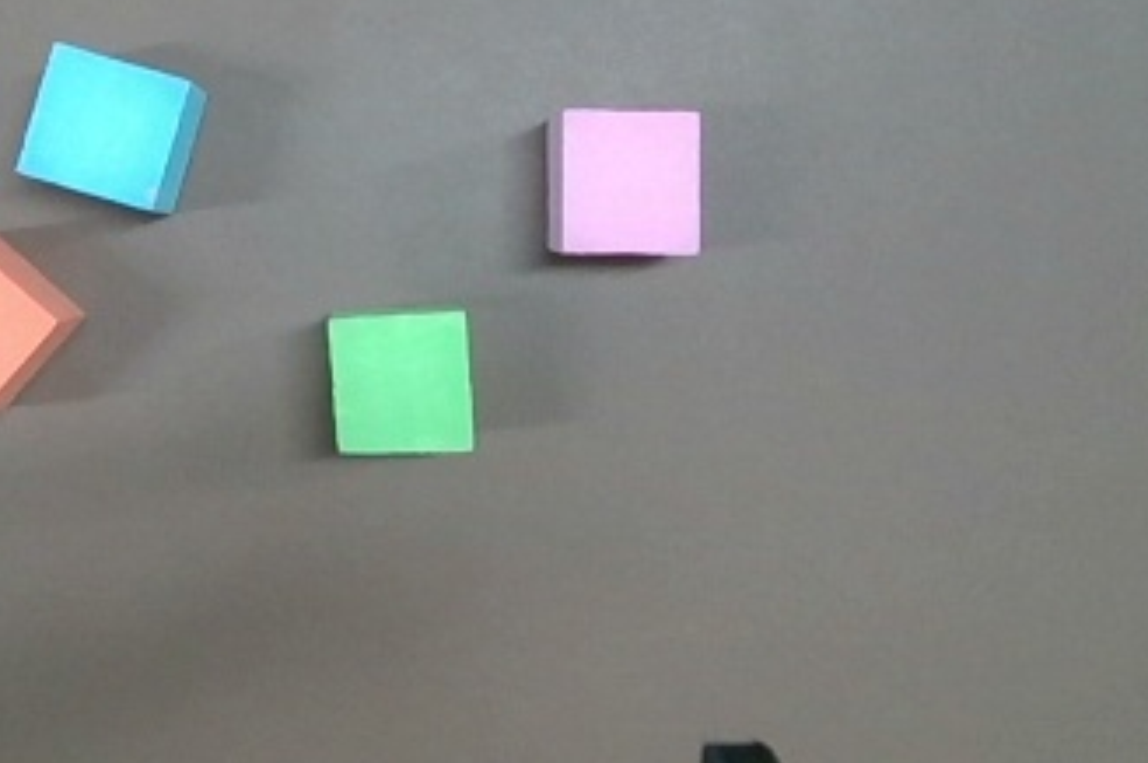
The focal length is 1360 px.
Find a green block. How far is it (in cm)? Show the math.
Pixel: (400, 369)
Opposite edges: (396, 313), (406, 453)
Size in the image = sqrt((406 - 396)^2 + (453 - 313)^2) = 140 px
Physical size: about 6.0 cm
Depth = focal length * physical size / size in the image = 1360 * 6.0 / 140 = 58.3 cm
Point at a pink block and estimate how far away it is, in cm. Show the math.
Pixel: (624, 162)
Opposite edges: (551, 182), (698, 182)
Size in the image = 698 - 551 = 147 px
Physical size: about 6.3 cm
Depth = focal length * physical size / size in the image = 1360 * 6.3 / 147 = 58.3 cm
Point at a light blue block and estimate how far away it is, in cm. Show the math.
Pixel: (113, 127)
Opposite edges: (36, 107), (191, 152)
Size in the image = sqrt((191 - 36)^2 + (152 - 107)^2) = 161 px
Physical size: about 6.8 cm
Depth = focal length * physical size / size in the image = 1360 * 6.8 / 161 = 57.4 cm
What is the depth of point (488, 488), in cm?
64.1
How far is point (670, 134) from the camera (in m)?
0.577
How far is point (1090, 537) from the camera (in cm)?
64.2
